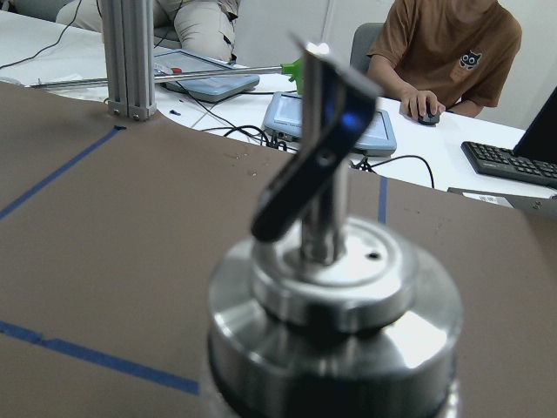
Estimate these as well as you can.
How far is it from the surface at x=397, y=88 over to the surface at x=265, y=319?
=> 122.8 cm
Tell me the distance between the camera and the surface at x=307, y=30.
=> 232.0 cm
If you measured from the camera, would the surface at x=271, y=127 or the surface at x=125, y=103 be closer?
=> the surface at x=125, y=103
